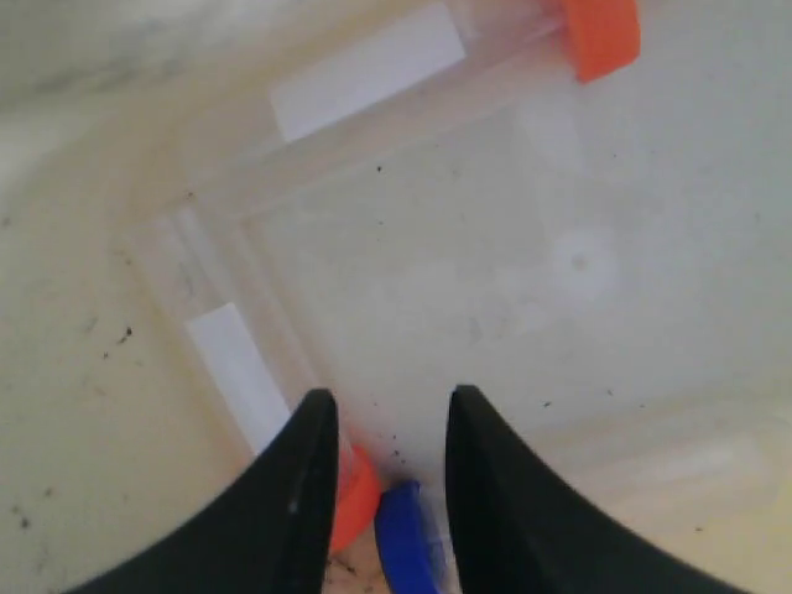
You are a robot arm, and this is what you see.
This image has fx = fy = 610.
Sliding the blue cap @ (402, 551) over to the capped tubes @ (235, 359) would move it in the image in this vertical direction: up.
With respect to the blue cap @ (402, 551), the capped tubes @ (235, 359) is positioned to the left in the frame.
